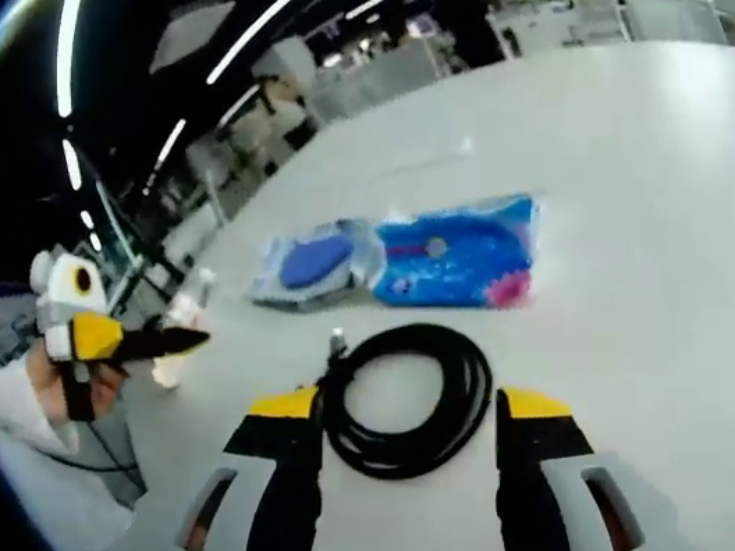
Seen from the camera, the small blue packet at [458, 253] lies at a depth of 8 inches.
The spot at pixel [432, 134] is at a depth of 18 inches.
Straight-line distance, the small blue packet at [458, 253] to the spot at pixel [532, 128]: 9 inches.
Weighing the spot at pixel [375, 110] against the spot at pixel [510, 180] for camera distance, the nearer is the spot at pixel [510, 180].
Of the spot at pixel [210, 288] and the spot at pixel [436, 177], the one with the larger depth is the spot at pixel [210, 288].
Relative to the camera, the spot at pixel [201, 155] is deeper than the spot at pixel [532, 128] by 155 inches.
distance from the spot at pixel [436, 177] to the spot at pixel [432, 134] is roughly 6 inches
